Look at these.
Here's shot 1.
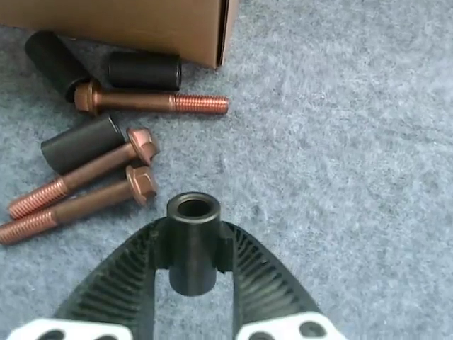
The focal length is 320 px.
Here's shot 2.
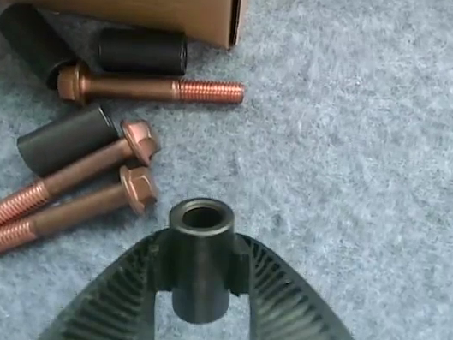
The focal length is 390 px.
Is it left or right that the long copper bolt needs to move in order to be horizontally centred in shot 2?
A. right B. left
A.
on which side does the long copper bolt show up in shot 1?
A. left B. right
A.
